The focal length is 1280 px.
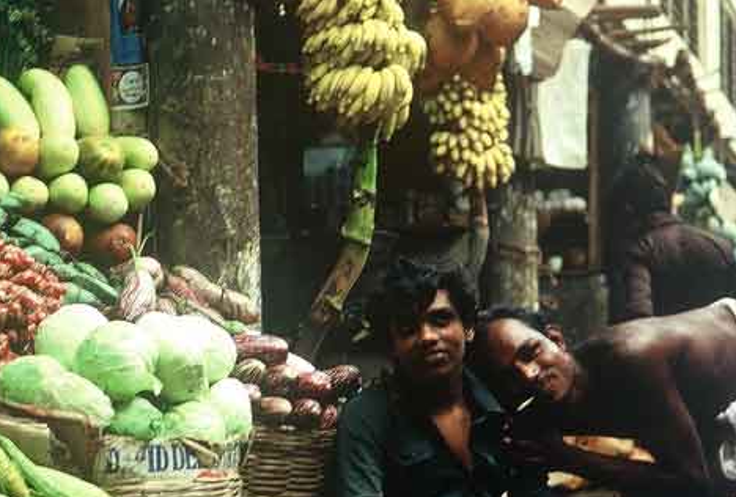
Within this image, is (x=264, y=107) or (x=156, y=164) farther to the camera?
(x=264, y=107)

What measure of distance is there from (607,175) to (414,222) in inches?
175

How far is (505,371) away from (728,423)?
0.97 m

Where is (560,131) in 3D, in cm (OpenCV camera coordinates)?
(119, -72, 815)

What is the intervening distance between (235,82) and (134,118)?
0.47m

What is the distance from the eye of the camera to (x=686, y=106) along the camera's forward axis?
1308 cm

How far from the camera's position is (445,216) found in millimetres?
6670

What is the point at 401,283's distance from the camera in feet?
12.2

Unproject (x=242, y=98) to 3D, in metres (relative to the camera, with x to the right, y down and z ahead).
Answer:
(-0.49, -0.59, 5.08)

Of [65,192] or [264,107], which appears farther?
[264,107]

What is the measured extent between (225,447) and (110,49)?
2.13 m

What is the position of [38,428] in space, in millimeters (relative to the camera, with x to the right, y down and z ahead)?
(-886, 483, 3378)

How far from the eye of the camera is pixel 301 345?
5606mm

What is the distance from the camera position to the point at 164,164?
510cm

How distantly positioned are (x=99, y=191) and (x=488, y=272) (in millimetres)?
3152

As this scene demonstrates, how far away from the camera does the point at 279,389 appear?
4.40 m

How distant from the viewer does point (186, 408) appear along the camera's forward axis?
3.88 metres

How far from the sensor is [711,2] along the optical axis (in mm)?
18835

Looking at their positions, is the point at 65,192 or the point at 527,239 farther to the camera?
the point at 527,239

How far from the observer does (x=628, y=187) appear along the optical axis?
21.4 ft

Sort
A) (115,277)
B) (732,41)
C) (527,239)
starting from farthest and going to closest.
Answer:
1. (732,41)
2. (527,239)
3. (115,277)

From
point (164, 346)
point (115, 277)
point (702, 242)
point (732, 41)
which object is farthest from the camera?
point (732, 41)

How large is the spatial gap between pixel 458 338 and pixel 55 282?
1.37m
